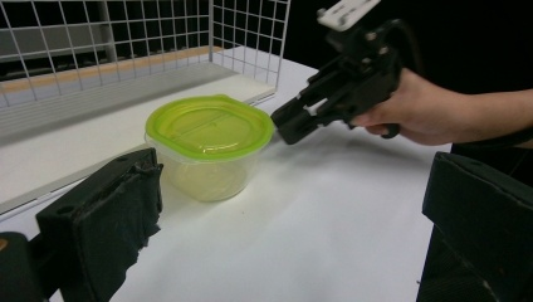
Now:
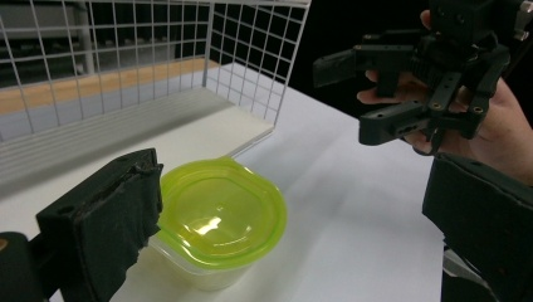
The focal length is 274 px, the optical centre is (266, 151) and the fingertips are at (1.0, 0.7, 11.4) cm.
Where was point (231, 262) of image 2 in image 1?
[219, 154]
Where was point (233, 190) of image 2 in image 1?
[226, 117]
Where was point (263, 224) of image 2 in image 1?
[251, 136]
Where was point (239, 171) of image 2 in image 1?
[233, 104]
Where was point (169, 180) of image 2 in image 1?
[168, 107]
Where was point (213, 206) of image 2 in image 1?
[206, 126]
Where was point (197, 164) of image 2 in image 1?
[195, 99]
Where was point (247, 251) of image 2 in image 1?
[235, 149]
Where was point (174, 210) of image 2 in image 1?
[171, 127]
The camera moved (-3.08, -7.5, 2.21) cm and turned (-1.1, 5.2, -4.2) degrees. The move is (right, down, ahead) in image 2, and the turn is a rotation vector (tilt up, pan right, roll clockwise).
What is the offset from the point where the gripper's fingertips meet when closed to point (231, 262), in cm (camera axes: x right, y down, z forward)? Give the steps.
Match in image 1: (219, 154)
Lens distortion: small
Without the rotation = (219, 154) rotated by (1.1, -5.2, 4.2) degrees = (193, 144)
Disparity in y = 144 - 262 = -118 px
Pixels from centre = 144 - 151 = -7 px
Depth = (focal length * move down - pixels from centre * move ahead) / disparity = (274 * (-7.5) - (-7) * 2.21) / (-118) = (-2055 - (-15.47)) / (-118) = -2039.53 / (-118) = 17.3 cm
Right of the camera = (x - centre x) * depth / focal length = (231 - 266) * 17.3 / 274 = -2.2 cm
Down from the camera = (y - centre y) * depth / focal length = (262 - 151) * 17.3 / 274 = 7.0 cm
From the fingertips = (right, down, depth) - fingertips = (-2.2, 7.0, 17.3) - (1.0, 0.7, 11.4) = (-3.2, 6.3, 5.9) cm
Between the fingers? no
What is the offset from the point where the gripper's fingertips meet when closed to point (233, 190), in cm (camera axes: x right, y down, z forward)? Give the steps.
Match in image 1: (226, 117)
Lens distortion: small
Without the rotation = (226, 117) rotated by (1.1, -5.2, 4.2) degrees = (203, 107)
Disparity in y = 107 - 190 = -83 px
Pixels from centre = 107 - 151 = -44 px
Depth = (focal length * move down - pixels from centre * move ahead) / disparity = (274 * (-7.5) - (-44) * 2.21) / (-83) = (-2055 - (-97.24)) / (-83) = -1957.76 / (-83) = 23.6 cm
Right of the camera = (x - centre x) * depth / focal length = (233 - 266) * 23.6 / 274 = -2.8 cm
Down from the camera = (y - centre y) * depth / focal length = (190 - 151) * 23.6 / 274 = 3.4 cm
From the fingertips = (right, down, depth) - fingertips = (-2.8, 3.4, 23.6) - (1.0, 0.7, 11.4) = (-3.8, 2.7, 12.2) cm
Between the fingers? no
